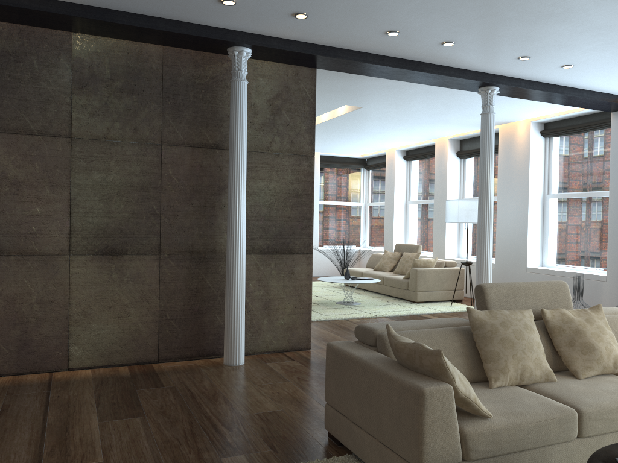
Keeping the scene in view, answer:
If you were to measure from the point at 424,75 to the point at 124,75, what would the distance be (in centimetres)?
299

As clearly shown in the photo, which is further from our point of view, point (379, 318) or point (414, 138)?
point (414, 138)

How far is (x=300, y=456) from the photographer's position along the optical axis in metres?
3.02

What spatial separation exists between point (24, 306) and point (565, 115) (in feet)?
24.6

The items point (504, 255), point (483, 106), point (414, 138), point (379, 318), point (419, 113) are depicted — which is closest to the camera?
point (483, 106)

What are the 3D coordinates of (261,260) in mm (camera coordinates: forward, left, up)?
(5299, 469, -290)

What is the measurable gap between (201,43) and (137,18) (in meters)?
0.59

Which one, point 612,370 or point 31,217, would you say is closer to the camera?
point 612,370

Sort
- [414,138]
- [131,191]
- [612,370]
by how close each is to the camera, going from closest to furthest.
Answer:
1. [612,370]
2. [131,191]
3. [414,138]

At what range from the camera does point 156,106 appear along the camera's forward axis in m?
4.85

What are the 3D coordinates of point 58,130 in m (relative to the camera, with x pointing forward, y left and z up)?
(4.53, 2.12, 0.86)

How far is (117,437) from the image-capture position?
3.23 m

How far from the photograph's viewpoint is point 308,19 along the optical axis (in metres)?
4.41

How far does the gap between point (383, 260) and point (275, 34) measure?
6397mm

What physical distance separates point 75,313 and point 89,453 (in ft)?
6.16

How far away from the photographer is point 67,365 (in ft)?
15.1

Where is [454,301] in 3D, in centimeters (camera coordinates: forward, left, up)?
(919, -249, -121)

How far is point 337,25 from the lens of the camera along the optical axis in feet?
14.9

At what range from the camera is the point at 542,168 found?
8648mm

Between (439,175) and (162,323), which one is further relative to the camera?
(439,175)

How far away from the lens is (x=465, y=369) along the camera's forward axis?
3.15m

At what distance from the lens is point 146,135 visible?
483cm

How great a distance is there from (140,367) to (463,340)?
9.59 feet
